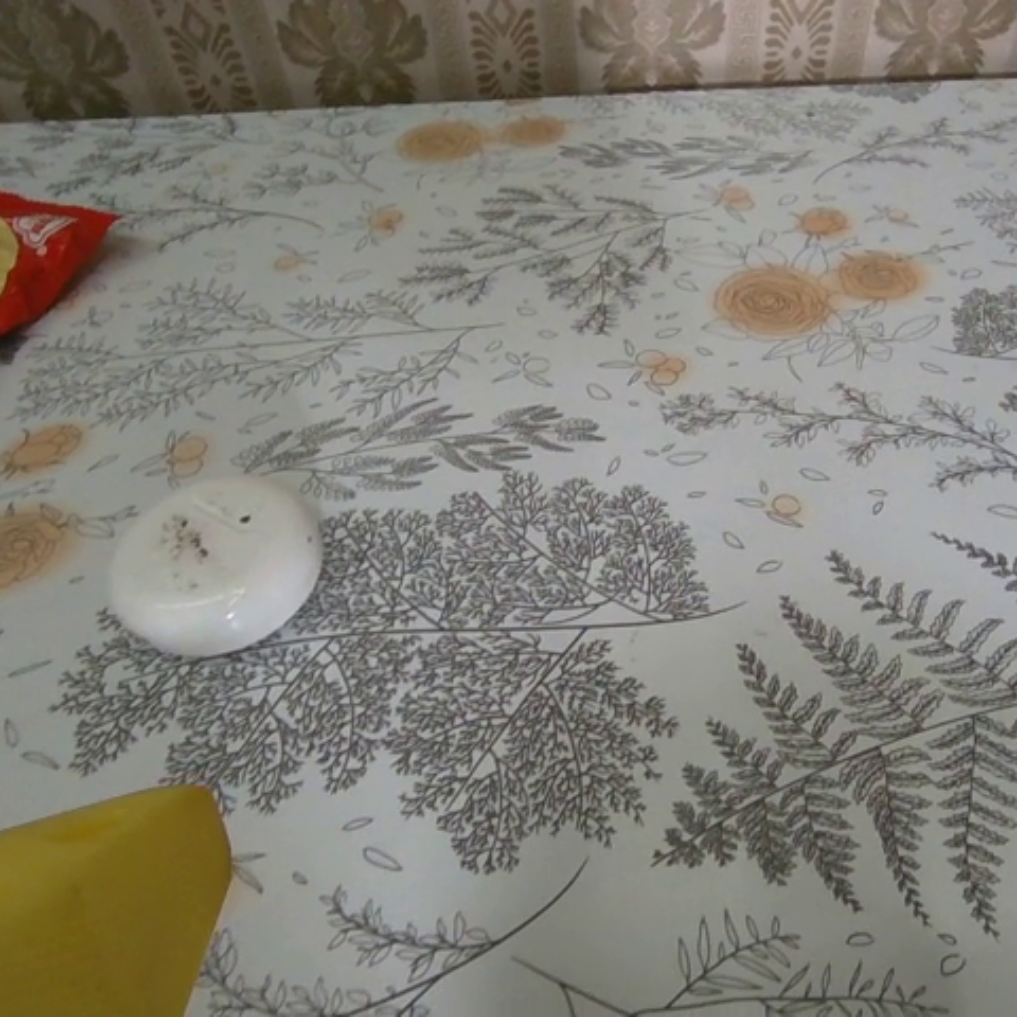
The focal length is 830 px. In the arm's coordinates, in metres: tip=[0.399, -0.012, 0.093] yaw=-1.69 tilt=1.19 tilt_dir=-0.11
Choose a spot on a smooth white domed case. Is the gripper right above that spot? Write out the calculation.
Smooth white domed case: at (215, 560)
Spot straight below the gripper: (646, 992)
Gap right in the picture ≈ -0.097 m
Gap up in the picture ≈ 0.085 m
Picture right, in the arm's axes = (cos(yaw), sin(yaw)) = (cos(-1.69), sin(-1.69)) = (-0.119, -0.993)
Picture up, in the arm's axes = (-sin(yaw), cos(yaw)) = (0.993, -0.119)
Move = gap right × picture right + gap up × picture up = -0.097 × (-0.119, -0.993) + 0.085 × (0.993, -0.119) = (0.096, 0.086) m
Target = tip + move = (0.399, -0.012) + (0.096, 0.086) = (0.495, 0.074) m
Length of the move = √(0.096² + 0.086²) = 0.129 m
Lined up (within 0.02 m)? 0.129 ≥ 0.02, so no
